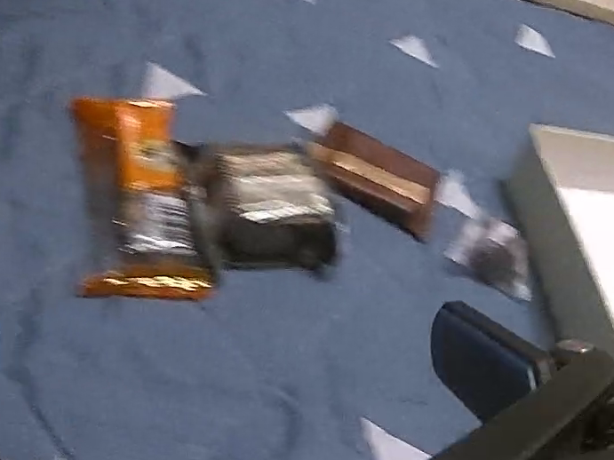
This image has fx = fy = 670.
1. Consider two statements: the dark packet seen at [273, 207] is to the right of the brown bar, and the dark packet seen at [273, 207] is to the left of the brown bar. Which statement fails, the second claim or the first claim? Format: JSON
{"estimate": "the first claim"}
2. If a cursor moved straight across the picture from right to left, would it pass the dark packet seen at [273, 207] before the brown bar? Format: JSON
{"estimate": "no"}
